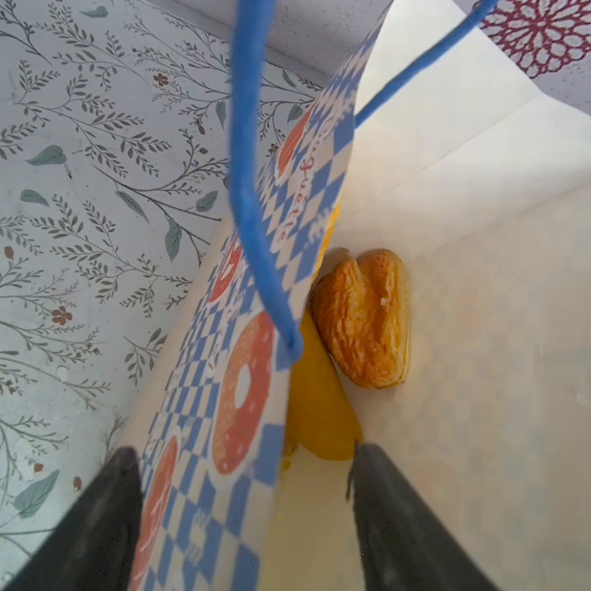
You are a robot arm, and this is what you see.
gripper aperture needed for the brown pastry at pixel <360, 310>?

2.9 inches.

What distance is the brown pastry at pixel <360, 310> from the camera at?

12.5 inches.

